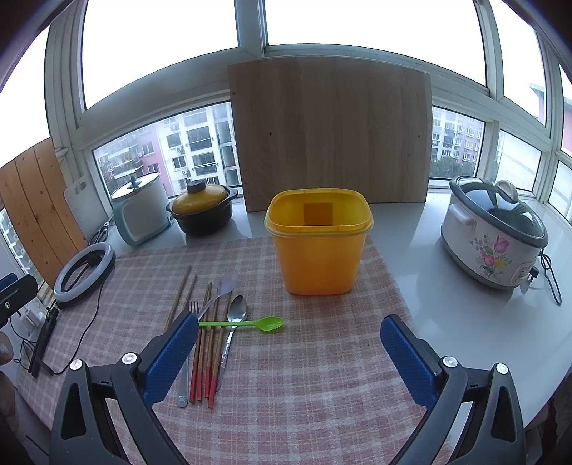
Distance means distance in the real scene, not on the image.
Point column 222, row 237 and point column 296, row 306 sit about 27.3 cm from each other.
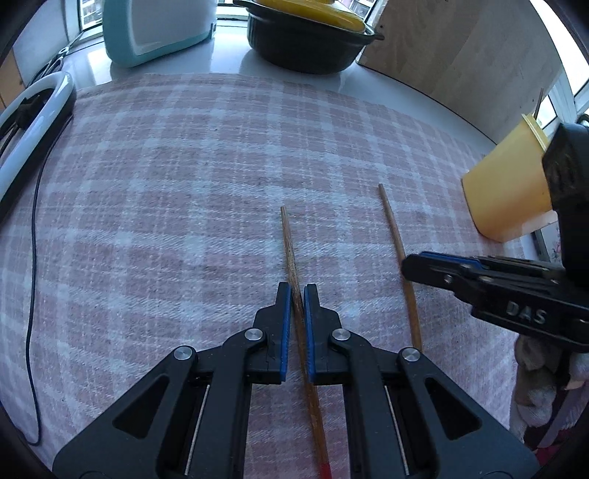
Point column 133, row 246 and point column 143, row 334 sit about 5.2 cm from each other.
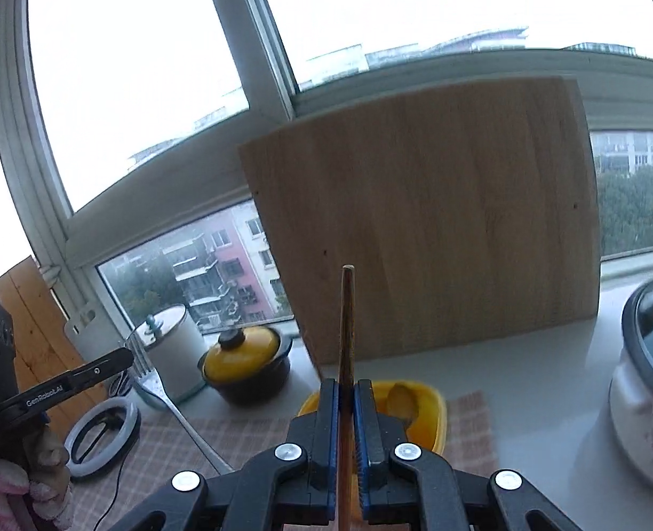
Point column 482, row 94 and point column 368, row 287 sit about 35.1 cm from each other.
